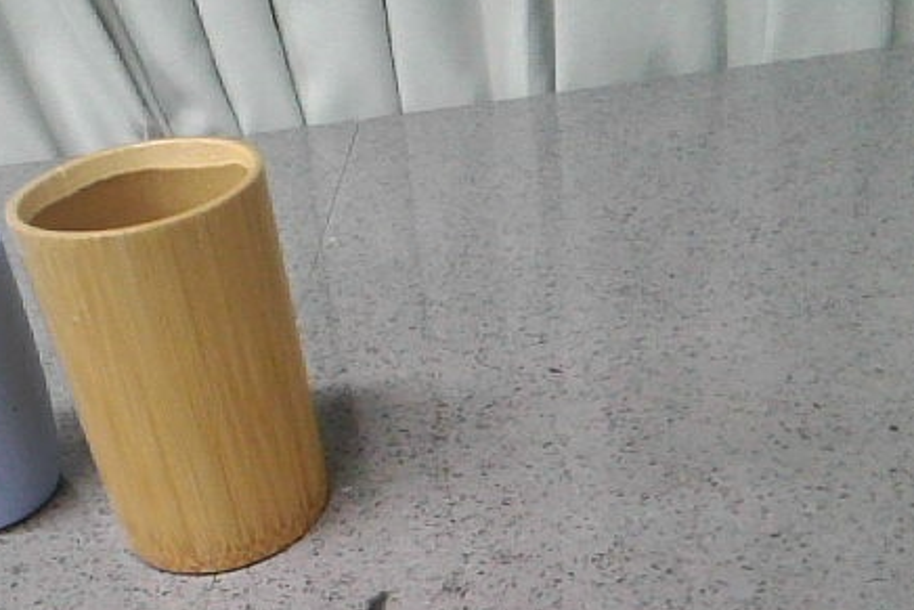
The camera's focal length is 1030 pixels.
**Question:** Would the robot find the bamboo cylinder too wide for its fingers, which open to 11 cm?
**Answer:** no

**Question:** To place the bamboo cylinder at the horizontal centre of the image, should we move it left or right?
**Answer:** right

